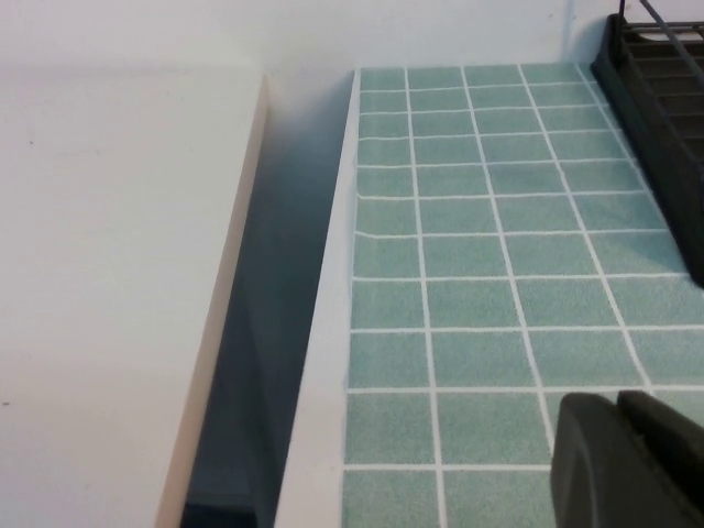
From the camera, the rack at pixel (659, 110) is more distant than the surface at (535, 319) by 0.130 meters.
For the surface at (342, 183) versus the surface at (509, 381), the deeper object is the surface at (342, 183).
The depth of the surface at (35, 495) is 0.313 meters.
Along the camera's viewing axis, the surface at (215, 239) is 0.477 meters out.
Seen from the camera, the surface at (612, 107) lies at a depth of 0.604 meters.
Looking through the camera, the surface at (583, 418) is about 0.103 meters away.
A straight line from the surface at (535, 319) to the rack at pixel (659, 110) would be 0.237 meters long.
